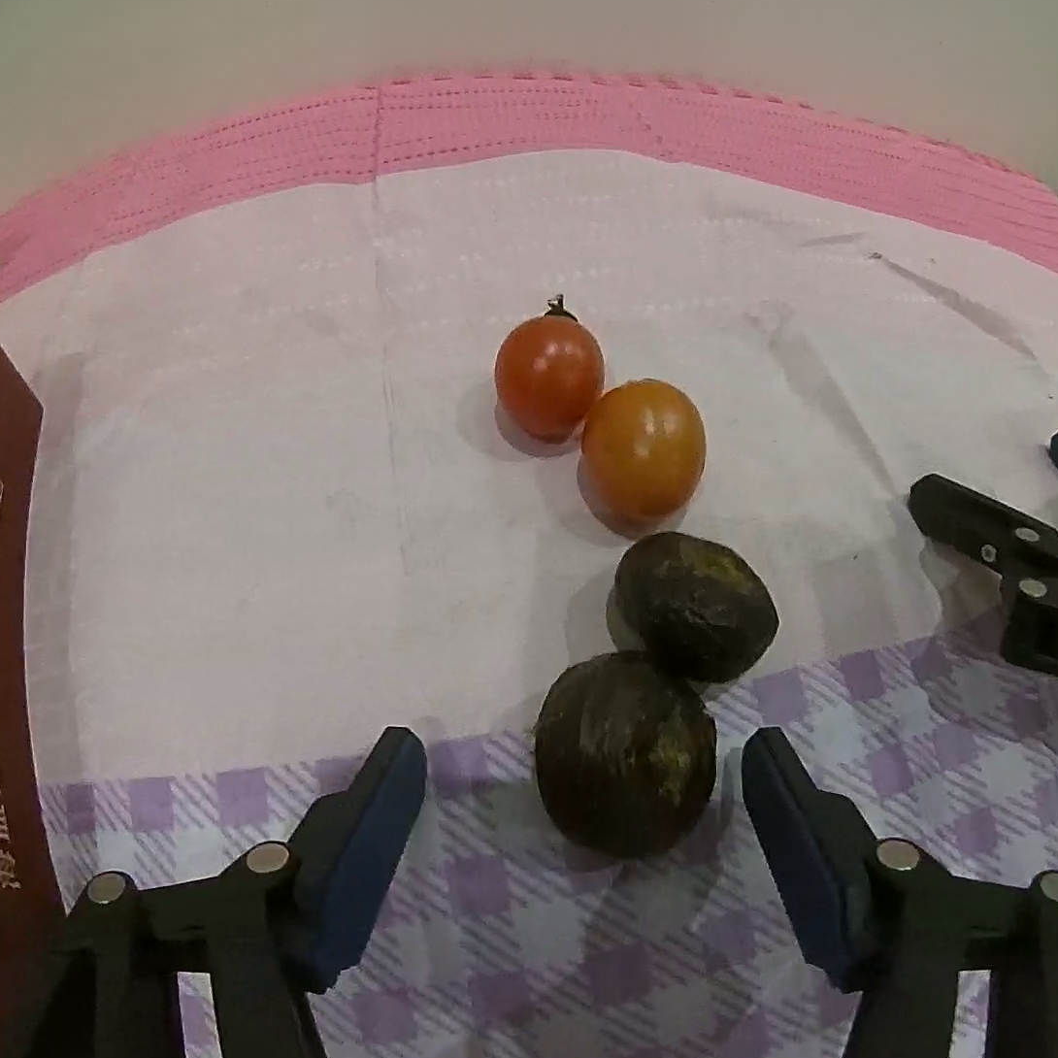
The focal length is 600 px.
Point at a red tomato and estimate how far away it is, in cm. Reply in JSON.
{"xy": [547, 379], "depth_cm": 14.1}
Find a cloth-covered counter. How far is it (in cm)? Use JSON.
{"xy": [250, 466], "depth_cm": 14.7}
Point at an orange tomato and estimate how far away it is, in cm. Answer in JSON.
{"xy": [644, 450], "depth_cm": 13.3}
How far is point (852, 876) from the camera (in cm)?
7.0
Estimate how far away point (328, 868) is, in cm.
7.2
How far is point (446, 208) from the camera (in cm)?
20.5
